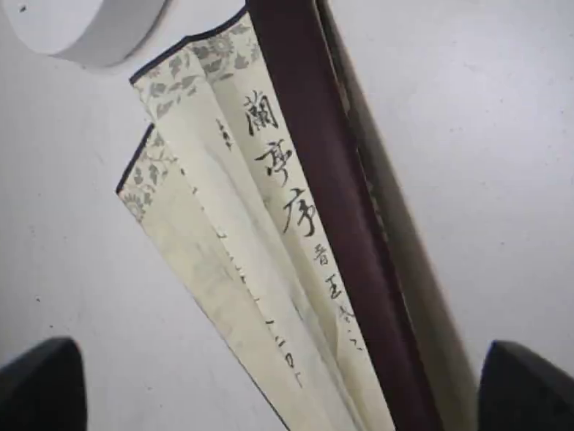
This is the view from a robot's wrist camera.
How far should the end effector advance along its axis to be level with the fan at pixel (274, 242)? 116 millimeters forward.
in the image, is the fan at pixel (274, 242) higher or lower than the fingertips Higher.
